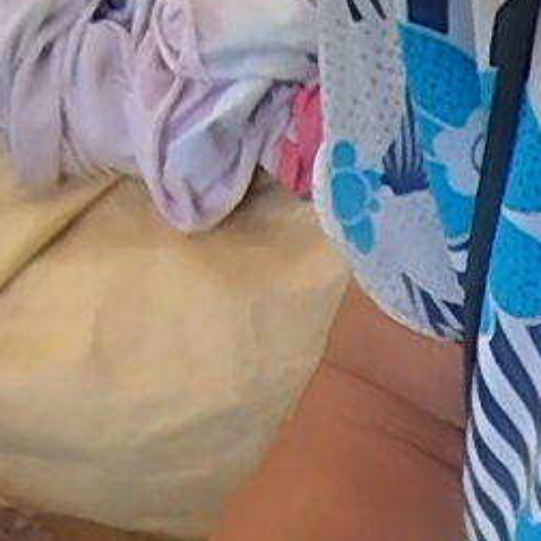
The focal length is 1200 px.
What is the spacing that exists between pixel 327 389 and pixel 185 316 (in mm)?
180

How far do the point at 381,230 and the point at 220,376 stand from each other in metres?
0.222

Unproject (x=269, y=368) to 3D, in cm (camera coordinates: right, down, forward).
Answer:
(0.0, 4.3, 52.9)

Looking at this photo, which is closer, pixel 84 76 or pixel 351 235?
pixel 351 235

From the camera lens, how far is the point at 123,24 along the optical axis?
0.566m

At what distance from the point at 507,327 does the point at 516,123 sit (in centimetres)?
4.4

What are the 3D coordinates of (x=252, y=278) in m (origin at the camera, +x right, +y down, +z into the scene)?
(-0.008, 0.003, 0.533)

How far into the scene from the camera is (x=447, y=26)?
0.255 m

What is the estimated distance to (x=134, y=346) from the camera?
1.714ft

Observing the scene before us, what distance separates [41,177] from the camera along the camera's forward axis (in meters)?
0.561

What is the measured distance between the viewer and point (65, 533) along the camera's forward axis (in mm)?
562

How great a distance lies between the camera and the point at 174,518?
0.534 metres

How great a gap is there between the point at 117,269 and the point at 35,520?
128 millimetres

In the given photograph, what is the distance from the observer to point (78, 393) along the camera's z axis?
20.11 inches

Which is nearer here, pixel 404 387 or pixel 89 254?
pixel 404 387

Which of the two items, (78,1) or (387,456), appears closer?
(387,456)

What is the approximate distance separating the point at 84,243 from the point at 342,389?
0.737 ft

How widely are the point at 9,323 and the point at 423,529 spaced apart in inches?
10.16

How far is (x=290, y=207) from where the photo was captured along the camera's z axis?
540 millimetres

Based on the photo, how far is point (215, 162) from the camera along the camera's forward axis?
1.708ft

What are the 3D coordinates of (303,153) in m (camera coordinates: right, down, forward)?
(0.015, -0.051, 0.534)
